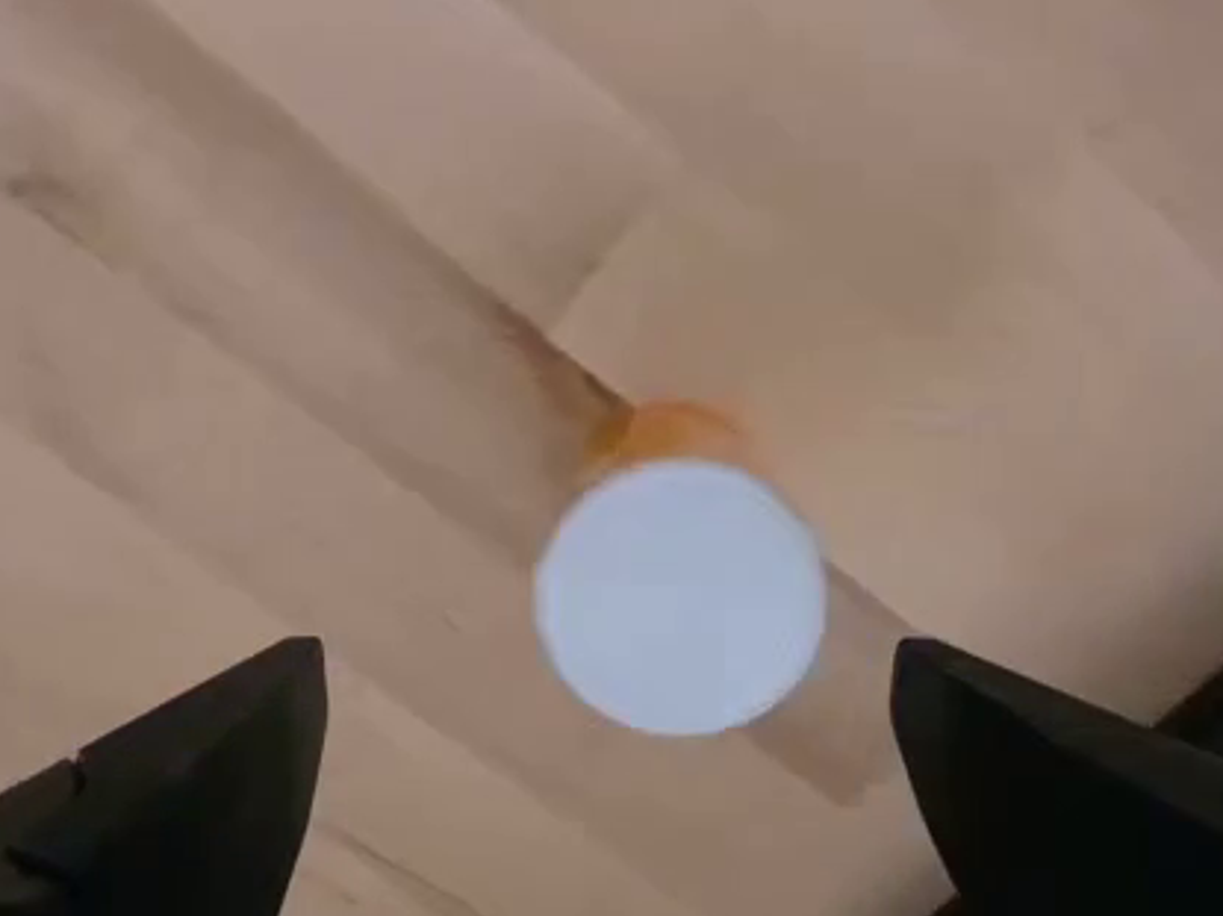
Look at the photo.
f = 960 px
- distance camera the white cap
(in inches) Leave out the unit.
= 6
